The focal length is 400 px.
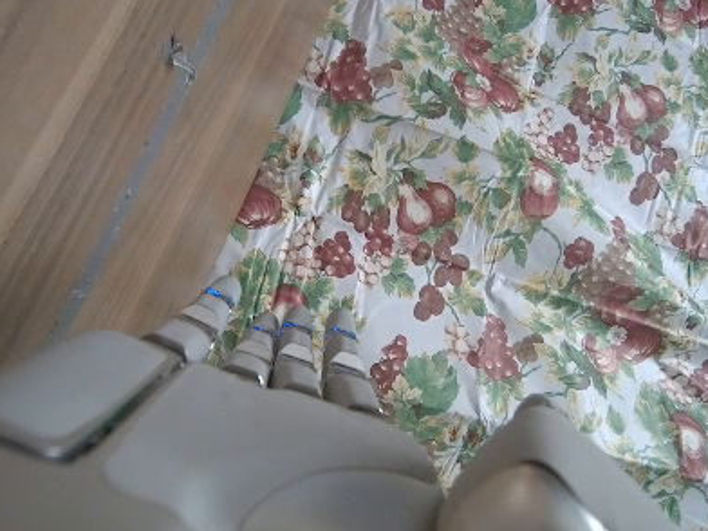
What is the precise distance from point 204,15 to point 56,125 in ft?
0.426

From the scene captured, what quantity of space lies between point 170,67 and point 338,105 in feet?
1.160

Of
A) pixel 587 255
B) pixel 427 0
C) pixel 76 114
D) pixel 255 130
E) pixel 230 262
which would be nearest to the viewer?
pixel 76 114

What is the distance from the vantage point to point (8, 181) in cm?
16.7

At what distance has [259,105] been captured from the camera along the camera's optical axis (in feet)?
1.464

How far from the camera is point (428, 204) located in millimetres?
583

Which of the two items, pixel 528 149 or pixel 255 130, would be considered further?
pixel 528 149

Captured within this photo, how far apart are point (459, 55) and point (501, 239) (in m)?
0.267

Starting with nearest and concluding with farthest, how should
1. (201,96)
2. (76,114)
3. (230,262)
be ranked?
(76,114) → (201,96) → (230,262)

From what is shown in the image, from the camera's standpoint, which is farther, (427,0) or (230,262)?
(427,0)

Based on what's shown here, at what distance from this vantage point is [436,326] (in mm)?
552

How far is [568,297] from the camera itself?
23.47 inches

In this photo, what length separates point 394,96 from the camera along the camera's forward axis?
580 mm

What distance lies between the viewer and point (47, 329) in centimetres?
22.8

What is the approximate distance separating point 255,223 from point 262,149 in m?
0.088

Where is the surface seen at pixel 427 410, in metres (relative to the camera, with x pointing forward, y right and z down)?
(0.504, 0.095, 0.174)

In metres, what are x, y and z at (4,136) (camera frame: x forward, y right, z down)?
(0.158, -0.132, -0.045)

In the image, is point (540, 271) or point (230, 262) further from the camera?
point (540, 271)

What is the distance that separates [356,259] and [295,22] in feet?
0.875

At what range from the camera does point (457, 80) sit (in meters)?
0.598

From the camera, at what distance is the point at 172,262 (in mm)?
372

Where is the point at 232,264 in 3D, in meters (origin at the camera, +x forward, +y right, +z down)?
(0.511, -0.154, 0.000)

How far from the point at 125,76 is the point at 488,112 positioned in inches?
20.01
